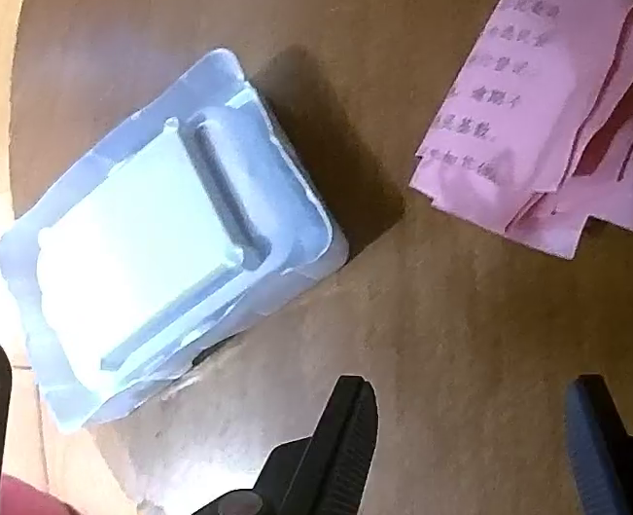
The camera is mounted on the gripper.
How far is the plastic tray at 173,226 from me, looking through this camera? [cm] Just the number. 17.9
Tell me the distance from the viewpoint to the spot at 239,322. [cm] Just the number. 19.0
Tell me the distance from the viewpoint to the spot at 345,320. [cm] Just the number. 19.1
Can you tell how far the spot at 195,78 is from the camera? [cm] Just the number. 18.5
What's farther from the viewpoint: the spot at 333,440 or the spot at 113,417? spot at 113,417
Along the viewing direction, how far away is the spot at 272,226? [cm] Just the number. 17.4
